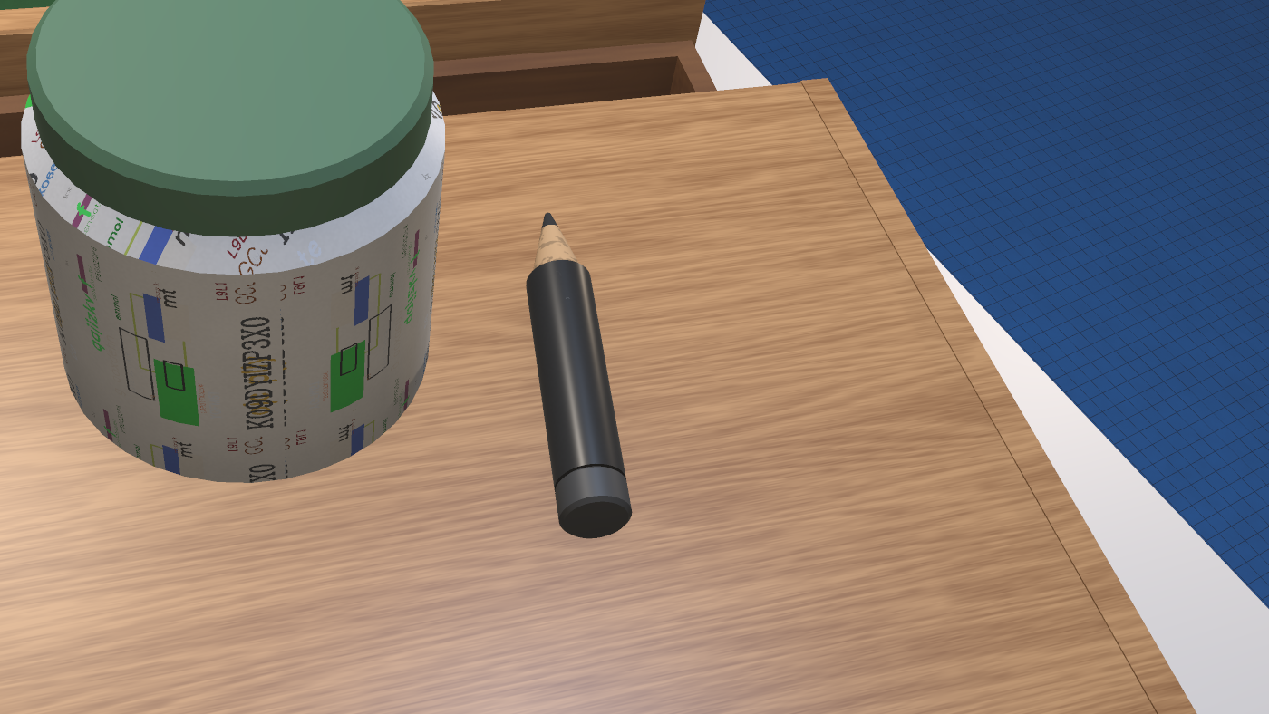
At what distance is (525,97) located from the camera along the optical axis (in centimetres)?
54.3

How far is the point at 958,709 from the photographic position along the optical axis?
35.4cm

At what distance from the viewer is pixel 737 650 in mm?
355

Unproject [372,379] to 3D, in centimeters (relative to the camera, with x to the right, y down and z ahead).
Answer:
(-5.9, 0.5, 35.1)

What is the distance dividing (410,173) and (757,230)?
147mm

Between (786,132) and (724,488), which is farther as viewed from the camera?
(786,132)

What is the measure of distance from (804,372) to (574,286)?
67 mm

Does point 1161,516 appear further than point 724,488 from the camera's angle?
Yes

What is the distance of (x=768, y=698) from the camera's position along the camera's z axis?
1.143 ft

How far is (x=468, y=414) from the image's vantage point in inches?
15.24

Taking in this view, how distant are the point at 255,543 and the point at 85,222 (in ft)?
0.286

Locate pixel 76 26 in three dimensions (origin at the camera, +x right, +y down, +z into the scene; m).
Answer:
(-0.113, -0.067, 0.314)

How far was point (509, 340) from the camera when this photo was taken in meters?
0.405

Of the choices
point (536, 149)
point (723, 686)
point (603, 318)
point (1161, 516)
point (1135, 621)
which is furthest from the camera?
point (1161, 516)

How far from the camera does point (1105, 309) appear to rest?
1.982 metres

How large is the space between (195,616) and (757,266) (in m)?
0.183

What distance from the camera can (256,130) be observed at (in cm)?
30.2

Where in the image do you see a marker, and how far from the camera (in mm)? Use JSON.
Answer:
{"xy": [576, 392], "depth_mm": 375}
